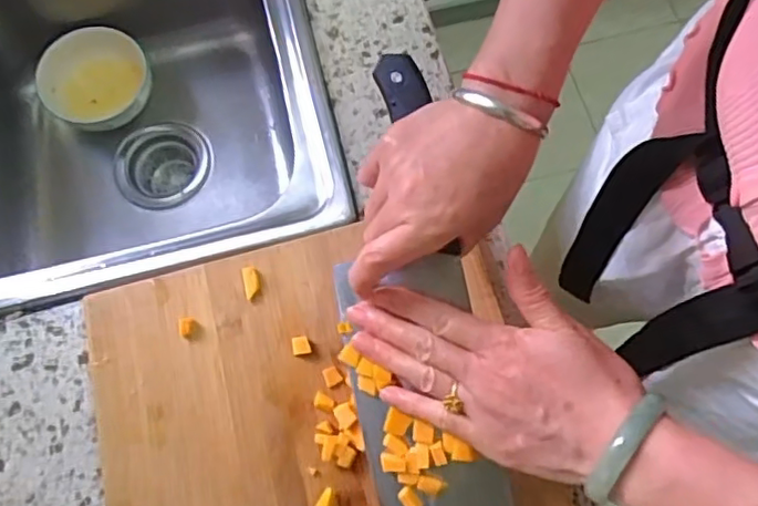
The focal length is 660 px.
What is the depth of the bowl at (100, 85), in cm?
76.8
